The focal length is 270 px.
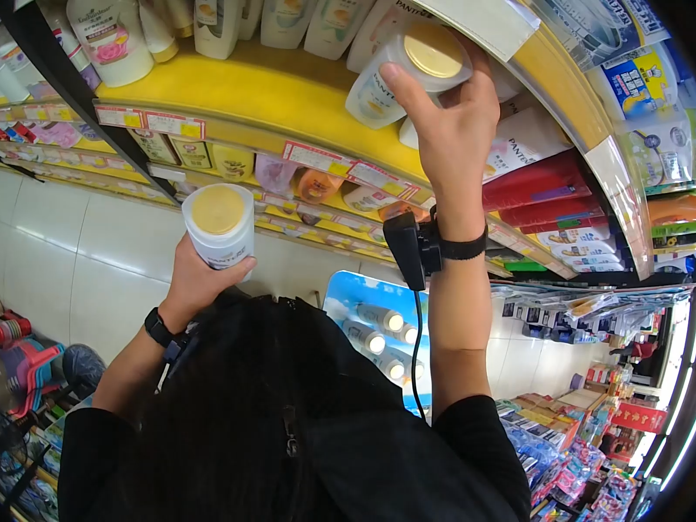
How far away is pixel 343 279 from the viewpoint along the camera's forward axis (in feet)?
2.86

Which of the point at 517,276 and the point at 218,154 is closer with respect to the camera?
the point at 218,154

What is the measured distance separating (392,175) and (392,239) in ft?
0.50

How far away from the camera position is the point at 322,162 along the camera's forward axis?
1.099ft

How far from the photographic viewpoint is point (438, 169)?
6.96 inches

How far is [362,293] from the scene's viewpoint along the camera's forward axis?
0.90m

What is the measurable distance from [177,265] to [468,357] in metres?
0.34

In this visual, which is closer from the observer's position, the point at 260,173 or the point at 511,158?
the point at 511,158

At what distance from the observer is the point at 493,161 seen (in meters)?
0.27

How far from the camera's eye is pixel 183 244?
9.88 inches

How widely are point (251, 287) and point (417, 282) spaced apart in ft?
3.78

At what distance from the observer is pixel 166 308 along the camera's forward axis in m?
0.25

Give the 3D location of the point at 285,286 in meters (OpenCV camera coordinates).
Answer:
(-0.299, 0.126, 1.265)

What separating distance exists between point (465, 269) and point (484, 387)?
0.464ft

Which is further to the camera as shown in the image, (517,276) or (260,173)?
(517,276)

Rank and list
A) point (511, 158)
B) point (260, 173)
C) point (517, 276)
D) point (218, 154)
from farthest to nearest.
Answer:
1. point (517, 276)
2. point (260, 173)
3. point (218, 154)
4. point (511, 158)

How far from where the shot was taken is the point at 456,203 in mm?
191

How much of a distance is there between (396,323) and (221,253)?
572mm

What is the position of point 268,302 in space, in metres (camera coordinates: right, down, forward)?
(-0.104, 0.056, 0.340)

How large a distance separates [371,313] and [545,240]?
518mm

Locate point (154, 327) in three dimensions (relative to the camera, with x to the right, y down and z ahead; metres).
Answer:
(-0.221, 0.079, 0.243)

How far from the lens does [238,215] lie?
19.7 centimetres

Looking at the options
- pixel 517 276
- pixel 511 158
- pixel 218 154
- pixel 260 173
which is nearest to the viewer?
pixel 511 158
